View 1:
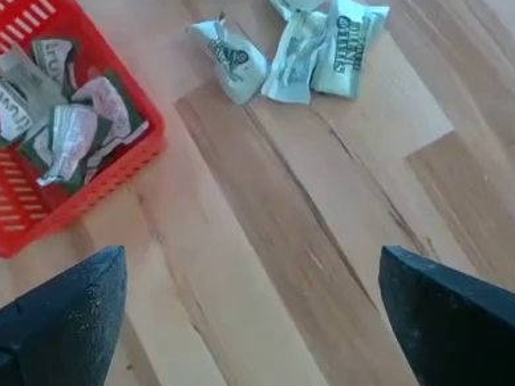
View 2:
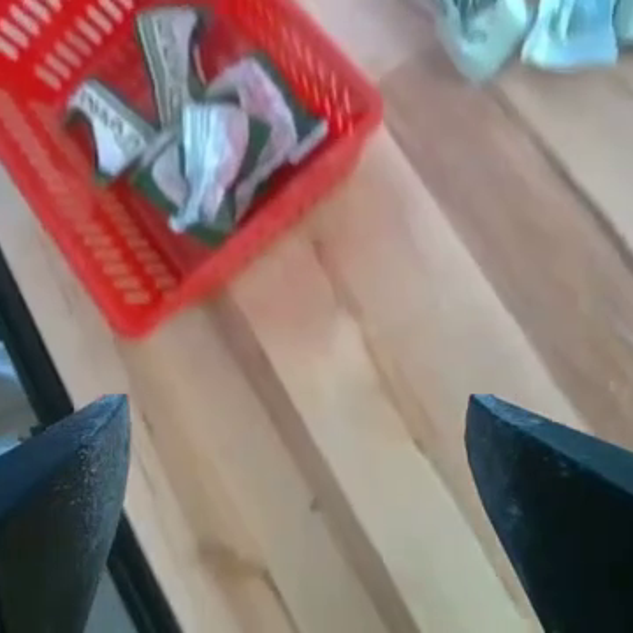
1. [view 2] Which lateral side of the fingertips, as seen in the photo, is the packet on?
right
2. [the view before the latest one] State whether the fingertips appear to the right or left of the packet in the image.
left
